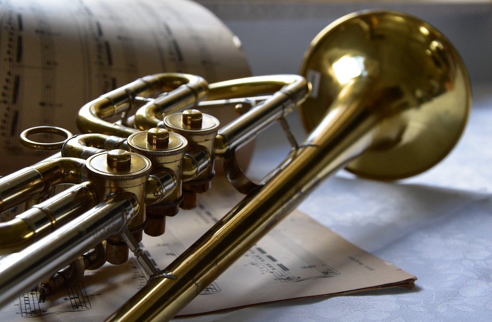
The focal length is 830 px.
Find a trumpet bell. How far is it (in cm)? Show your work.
Location: (389, 89)
Opposite edges: (329, 25), (449, 151)
Span in pixels = sqrt((449 - 329)^2 + (151 - 25)^2) = 174 px
Real span: about 11.3 cm
Depth = focal length * real span / span in pixels = 830 * 11.3 / 174 = 53.9 cm
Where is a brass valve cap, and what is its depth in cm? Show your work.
Location: (118, 165)
Opposite edges: (85, 165), (150, 166)
Span in pixels = sqrt((150 - 85)^2 + (166 - 165)^2) = 65 px
Real span: about 2.8 cm
Depth = focal length * real span / span in pixels = 830 * 2.8 / 65 = 35.8 cm
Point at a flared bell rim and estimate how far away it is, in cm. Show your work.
Location: (395, 153)
Opposite edges: (349, 14), (424, 170)
Span in pixels = sqrt((424 - 349)^2 + (170 - 14)^2) = 173 px
Real span: about 11.5 cm
Depth = focal length * real span / span in pixels = 830 * 11.5 / 173 = 55.2 cm
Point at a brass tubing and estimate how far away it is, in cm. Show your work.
Location: (128, 96)
Opposite edges: (77, 124), (200, 77)
Span in pixels = sqrt((200 - 77)^2 + (124 - 77)^2) = 132 px
Real span: about 7.1 cm
Depth = focal length * real span / span in pixels = 830 * 7.1 / 132 = 44.6 cm
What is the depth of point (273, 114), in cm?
46.5
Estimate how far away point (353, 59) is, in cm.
55.3
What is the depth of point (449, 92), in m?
0.53
